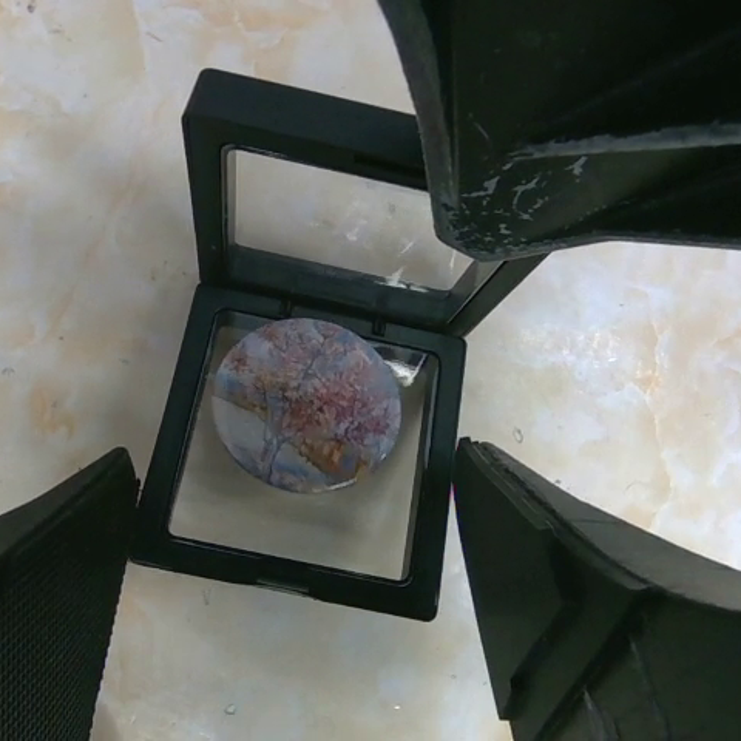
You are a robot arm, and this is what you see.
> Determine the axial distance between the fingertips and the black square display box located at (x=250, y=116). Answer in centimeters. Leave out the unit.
1.8
